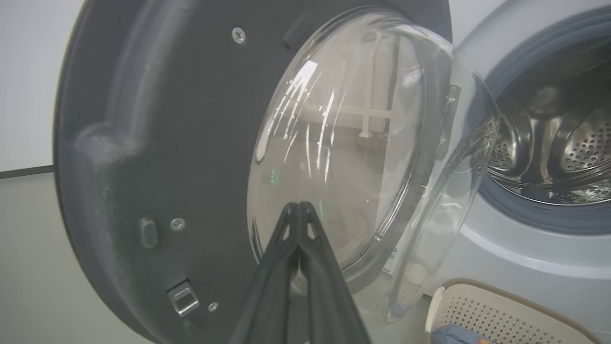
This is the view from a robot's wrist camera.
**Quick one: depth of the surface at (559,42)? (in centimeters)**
around 28.2 cm

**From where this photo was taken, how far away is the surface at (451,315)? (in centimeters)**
around 49.8 cm

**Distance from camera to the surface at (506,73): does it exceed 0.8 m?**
no

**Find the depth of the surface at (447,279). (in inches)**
around 20.1 in

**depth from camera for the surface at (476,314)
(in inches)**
around 19.1 in

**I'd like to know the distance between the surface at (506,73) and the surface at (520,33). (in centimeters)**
around 5.2 cm

